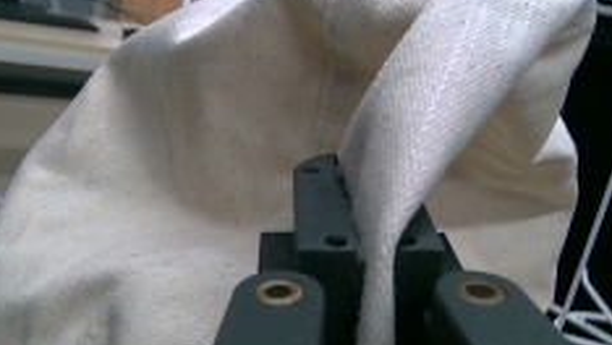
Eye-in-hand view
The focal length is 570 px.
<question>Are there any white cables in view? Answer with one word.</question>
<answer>Yes</answer>
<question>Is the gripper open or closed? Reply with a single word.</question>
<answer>Closed</answer>
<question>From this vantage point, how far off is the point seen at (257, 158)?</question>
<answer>The camera is 15.7 cm from the point seen at (257, 158).</answer>
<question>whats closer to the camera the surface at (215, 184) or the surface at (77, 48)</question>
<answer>I'd say the surface at (215, 184).</answer>
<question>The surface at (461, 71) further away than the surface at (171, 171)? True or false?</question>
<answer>false</answer>
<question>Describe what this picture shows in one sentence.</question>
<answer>A black robot gripper is holding a strap of cream-coloured woven fabric, which looks like part of a cloth bag, with some white cables off to the right.</answer>
